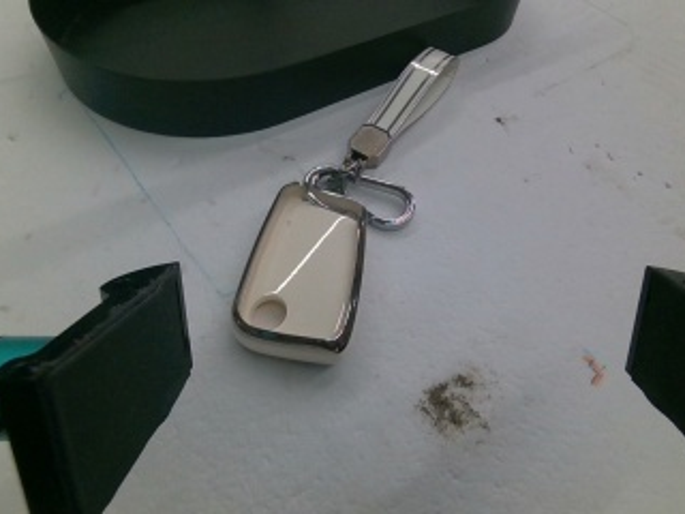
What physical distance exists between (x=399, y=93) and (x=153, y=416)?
0.191m

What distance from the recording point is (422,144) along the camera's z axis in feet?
0.740

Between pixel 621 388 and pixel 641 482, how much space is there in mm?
31

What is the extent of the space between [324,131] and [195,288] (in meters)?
0.101

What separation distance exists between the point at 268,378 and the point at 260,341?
0.050ft

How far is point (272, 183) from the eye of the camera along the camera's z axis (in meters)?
0.204

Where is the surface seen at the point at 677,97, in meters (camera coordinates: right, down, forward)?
(0.202, -0.096, 0.269)

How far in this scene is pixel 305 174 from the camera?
20.8 centimetres

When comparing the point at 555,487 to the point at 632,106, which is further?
the point at 632,106

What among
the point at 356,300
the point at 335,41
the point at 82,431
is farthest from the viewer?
the point at 335,41

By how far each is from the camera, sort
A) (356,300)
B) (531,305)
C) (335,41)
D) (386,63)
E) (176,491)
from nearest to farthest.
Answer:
(176,491) < (356,300) < (531,305) < (386,63) < (335,41)

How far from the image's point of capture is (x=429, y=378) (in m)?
0.156

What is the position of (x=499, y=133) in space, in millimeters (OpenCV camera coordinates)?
(81, -64, 235)

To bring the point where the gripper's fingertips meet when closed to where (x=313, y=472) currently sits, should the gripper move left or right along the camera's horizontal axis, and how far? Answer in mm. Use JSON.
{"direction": "left", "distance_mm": 23}

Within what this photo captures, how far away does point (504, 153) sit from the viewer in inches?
8.93

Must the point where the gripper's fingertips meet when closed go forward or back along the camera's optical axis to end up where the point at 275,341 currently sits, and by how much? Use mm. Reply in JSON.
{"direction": "forward", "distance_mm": 32}

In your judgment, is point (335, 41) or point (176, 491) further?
point (335, 41)

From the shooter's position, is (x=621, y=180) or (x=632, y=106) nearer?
(x=621, y=180)

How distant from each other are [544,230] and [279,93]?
0.439ft

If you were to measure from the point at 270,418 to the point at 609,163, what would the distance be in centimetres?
20.3

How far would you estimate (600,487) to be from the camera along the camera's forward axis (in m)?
0.139

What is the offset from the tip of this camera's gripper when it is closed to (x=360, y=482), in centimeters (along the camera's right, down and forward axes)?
(-1.0, 6.0, 2.4)

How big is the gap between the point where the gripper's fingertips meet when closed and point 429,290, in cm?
6.8

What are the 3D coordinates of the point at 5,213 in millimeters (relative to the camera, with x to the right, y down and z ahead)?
(-131, -17, 184)

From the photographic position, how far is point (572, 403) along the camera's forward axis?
15.4cm

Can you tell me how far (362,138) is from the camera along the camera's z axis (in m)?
0.211

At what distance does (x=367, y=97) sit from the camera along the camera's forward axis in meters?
0.244
